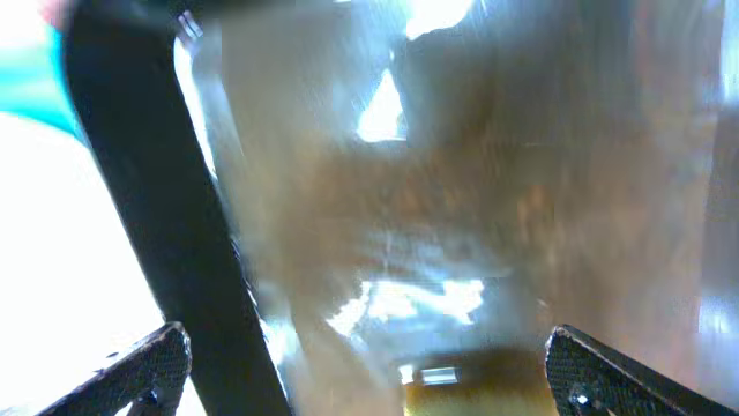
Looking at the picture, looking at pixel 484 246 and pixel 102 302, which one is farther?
pixel 102 302

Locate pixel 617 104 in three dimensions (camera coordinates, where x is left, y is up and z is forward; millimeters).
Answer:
(-74, 30, 110)

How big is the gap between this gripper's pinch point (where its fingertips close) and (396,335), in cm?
6.2

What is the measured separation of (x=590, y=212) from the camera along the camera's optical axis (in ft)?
0.40

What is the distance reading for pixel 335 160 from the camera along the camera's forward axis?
13.2 centimetres

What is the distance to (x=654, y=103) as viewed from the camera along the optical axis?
10.8cm

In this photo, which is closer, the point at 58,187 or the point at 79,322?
the point at 58,187

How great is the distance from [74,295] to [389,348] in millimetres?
150

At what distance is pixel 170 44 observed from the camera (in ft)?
0.41

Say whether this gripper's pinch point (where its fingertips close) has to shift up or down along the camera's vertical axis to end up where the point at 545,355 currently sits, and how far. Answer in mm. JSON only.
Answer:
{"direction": "down", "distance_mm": 22}

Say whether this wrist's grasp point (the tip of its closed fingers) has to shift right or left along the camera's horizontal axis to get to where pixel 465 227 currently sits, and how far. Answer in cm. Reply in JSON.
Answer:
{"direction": "right", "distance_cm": 3.5}

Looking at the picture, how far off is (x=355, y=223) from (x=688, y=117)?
0.11 m

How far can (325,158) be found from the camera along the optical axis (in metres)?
0.13

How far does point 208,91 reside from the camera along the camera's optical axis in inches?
5.20

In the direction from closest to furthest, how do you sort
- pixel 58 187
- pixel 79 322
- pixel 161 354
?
1. pixel 161 354
2. pixel 58 187
3. pixel 79 322

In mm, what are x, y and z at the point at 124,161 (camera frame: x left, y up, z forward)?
(72, 14, 111)

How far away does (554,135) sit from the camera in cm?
11.6

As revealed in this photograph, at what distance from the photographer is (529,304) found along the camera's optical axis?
0.14 m

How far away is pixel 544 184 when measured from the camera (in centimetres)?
12.1

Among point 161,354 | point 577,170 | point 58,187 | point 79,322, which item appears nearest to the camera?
point 161,354

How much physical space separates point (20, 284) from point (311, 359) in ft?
0.48

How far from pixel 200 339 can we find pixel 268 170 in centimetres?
6.5

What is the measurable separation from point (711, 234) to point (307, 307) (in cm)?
14.3

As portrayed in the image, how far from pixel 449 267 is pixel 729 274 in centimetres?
8.8

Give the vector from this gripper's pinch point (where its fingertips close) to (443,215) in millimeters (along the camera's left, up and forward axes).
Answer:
(-27, 32, 37)

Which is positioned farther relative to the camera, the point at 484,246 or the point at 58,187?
the point at 58,187

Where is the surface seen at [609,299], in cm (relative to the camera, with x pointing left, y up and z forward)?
(-8.5, -3.3, 13.0)
